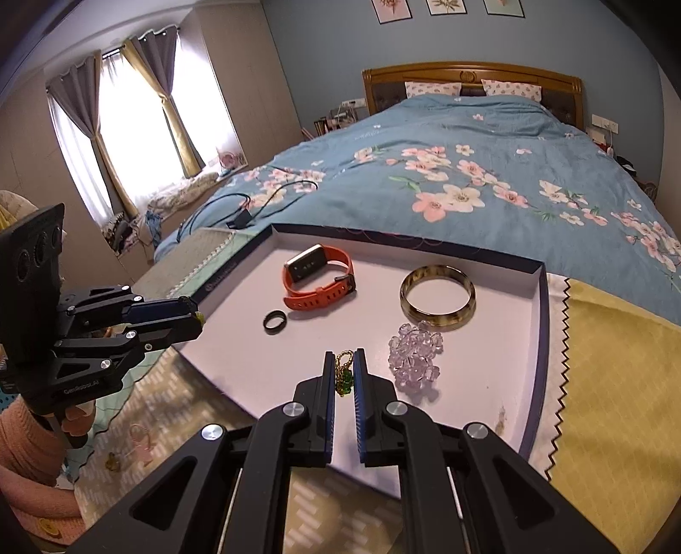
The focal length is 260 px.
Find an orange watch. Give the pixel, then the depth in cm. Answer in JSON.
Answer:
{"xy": [317, 277], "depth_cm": 25.9}

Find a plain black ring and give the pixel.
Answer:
[273,320]

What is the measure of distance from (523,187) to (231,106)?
244.1cm

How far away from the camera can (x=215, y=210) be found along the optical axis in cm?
81.0

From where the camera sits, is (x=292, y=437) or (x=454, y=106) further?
(x=454, y=106)

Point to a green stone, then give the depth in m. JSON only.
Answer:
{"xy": [344, 377], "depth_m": 0.123}

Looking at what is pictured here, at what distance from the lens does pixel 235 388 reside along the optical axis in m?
0.19

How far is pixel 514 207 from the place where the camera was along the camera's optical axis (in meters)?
0.41

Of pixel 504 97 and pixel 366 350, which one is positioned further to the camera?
pixel 504 97

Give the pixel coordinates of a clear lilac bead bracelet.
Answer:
(415, 358)

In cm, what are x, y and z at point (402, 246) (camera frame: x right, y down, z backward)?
(5.5, -4.5, -23.3)

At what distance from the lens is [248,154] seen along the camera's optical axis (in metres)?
2.14

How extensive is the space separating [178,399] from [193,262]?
24.7 cm

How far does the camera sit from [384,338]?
0.626 feet

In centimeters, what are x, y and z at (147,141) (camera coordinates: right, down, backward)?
(-176.4, -139.2, -156.4)

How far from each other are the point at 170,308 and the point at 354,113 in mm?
2587

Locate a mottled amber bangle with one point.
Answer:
(437,296)

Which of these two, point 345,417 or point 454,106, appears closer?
point 345,417

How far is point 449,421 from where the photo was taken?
13.5 cm

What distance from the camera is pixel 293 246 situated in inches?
12.19

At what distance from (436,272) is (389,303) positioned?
52 mm

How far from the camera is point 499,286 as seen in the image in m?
0.19

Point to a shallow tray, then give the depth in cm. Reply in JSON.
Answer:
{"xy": [537, 273], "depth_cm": 16.9}
